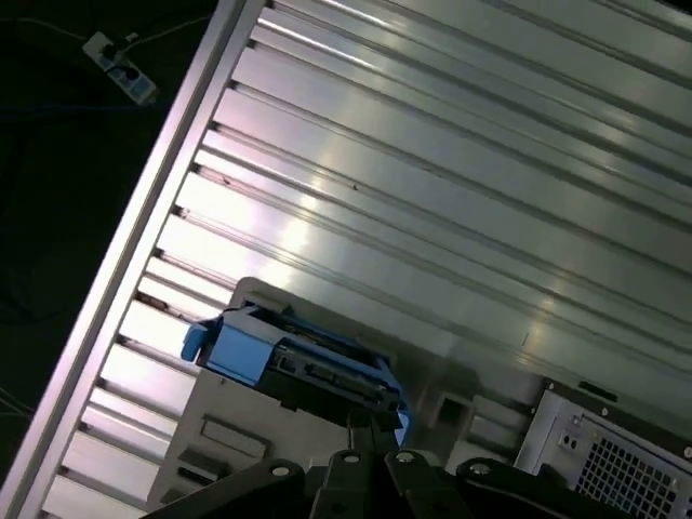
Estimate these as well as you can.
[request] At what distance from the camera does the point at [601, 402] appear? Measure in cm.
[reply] 28.3 centimeters
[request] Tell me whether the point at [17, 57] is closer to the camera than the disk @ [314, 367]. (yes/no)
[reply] No
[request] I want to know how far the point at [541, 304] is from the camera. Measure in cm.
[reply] 36.6 centimeters
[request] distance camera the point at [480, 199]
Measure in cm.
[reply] 37.0 centimeters
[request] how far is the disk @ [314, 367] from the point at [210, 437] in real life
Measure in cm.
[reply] 18.5 centimeters
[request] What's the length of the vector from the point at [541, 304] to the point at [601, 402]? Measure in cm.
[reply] 10.1 centimeters
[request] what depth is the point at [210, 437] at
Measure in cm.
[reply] 34.4 centimeters
